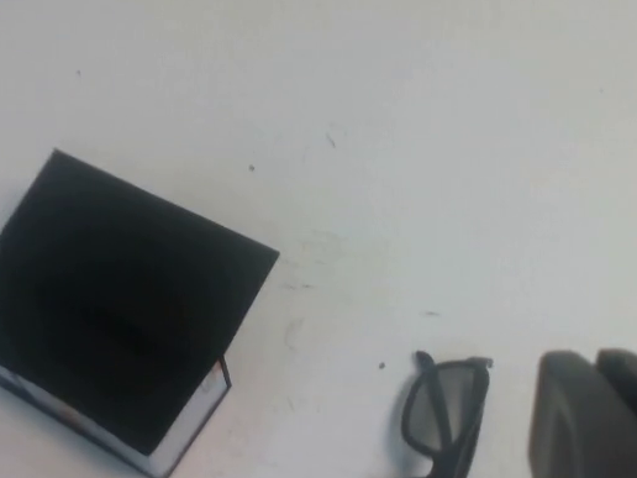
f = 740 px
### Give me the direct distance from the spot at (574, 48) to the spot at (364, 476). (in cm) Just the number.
37.7

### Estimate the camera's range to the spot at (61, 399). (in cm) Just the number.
39.5

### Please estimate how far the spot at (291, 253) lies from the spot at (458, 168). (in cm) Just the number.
13.4

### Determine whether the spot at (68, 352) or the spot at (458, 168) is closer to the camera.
spot at (68, 352)

